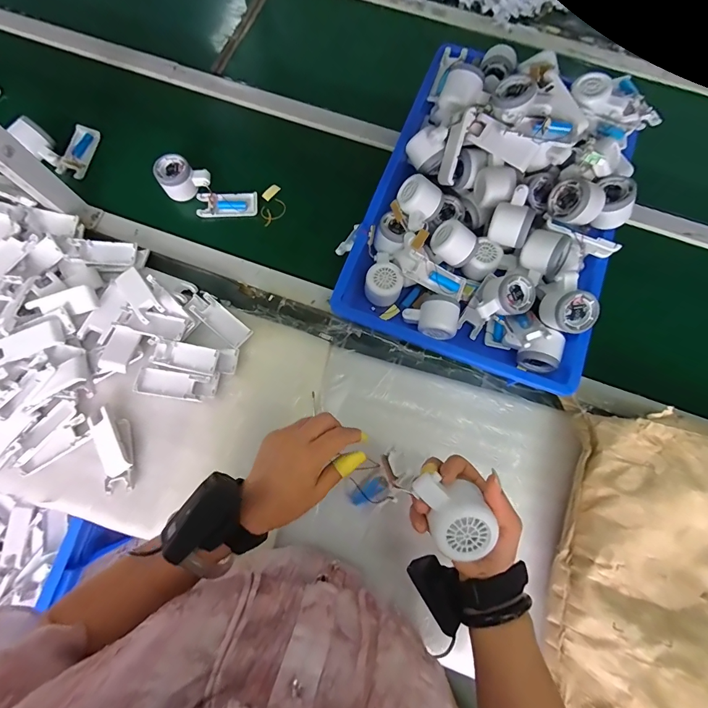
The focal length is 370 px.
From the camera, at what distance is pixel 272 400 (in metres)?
0.55

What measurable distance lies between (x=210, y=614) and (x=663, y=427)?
0.56 metres

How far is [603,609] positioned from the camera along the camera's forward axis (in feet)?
1.43

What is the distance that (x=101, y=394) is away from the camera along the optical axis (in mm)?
554

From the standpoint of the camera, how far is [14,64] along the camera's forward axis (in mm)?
699

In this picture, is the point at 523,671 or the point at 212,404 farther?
the point at 212,404

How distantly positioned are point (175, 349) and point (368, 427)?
1.023 feet

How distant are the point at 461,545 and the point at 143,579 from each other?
0.28 metres

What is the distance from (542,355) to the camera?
1.757 ft

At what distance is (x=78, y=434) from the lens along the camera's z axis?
1.783 feet

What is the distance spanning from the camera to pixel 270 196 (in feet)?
2.18

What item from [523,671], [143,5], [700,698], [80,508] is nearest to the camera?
[523,671]

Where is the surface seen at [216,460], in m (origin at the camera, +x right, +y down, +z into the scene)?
(-0.199, 0.155, 0.534)

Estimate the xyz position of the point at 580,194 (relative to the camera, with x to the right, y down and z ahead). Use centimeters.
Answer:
(31.0, -21.9, 50.4)

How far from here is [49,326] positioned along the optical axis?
1.742 ft

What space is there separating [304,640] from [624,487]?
429 mm

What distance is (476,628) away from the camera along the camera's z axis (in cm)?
34.9

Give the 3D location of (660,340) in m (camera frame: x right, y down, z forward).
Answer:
(0.491, -0.021, 0.590)

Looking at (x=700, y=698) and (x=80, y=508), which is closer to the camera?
(x=700, y=698)

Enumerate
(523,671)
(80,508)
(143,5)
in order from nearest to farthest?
(523,671) < (80,508) < (143,5)

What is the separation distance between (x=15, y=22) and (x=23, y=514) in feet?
3.04

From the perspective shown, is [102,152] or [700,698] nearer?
[700,698]

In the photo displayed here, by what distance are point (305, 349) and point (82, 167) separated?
53.3cm
